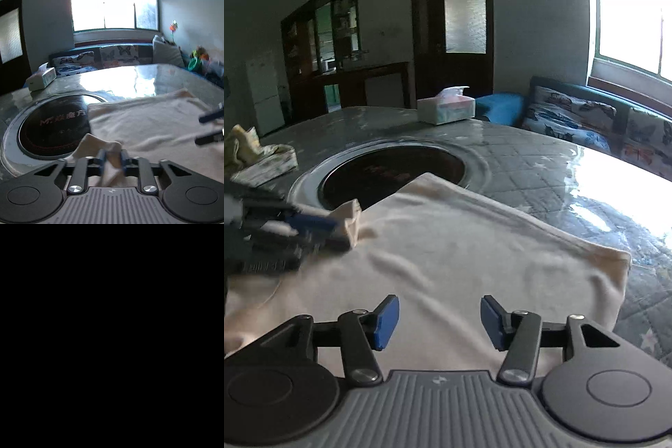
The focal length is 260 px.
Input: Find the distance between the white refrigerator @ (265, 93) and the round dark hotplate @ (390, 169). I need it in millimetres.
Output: 4377
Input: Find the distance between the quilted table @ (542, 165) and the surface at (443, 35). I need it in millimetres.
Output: 2554
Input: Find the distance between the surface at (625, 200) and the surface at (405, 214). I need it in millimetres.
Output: 334
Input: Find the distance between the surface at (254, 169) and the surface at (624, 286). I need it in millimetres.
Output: 659
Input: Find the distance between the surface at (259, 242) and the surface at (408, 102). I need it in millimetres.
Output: 2730
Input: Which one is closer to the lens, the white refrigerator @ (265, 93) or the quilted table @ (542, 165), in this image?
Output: quilted table
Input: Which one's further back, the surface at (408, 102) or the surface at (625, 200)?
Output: surface at (408, 102)
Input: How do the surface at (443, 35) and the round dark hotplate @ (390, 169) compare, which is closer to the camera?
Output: round dark hotplate @ (390, 169)
